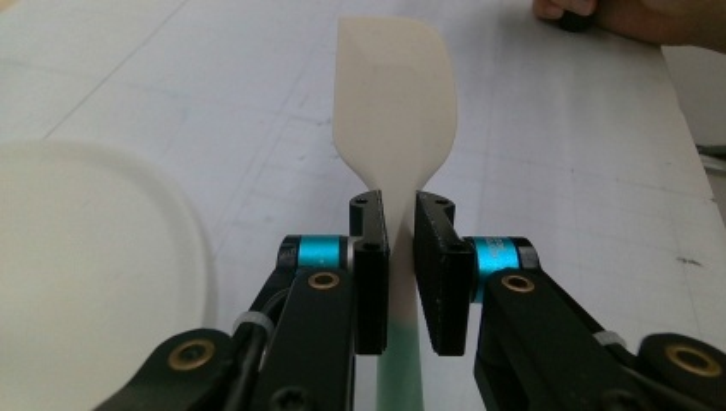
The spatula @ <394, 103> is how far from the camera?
Estimated at 12.7cm.
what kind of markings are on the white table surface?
faint thin straight lines
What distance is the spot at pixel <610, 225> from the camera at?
19.1cm or so.
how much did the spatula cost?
i can't tell its price from the photo.
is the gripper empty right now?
no, it's holding a spatula between its jaws.
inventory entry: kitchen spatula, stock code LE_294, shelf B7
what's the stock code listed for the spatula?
the stock code listed is LE_294.
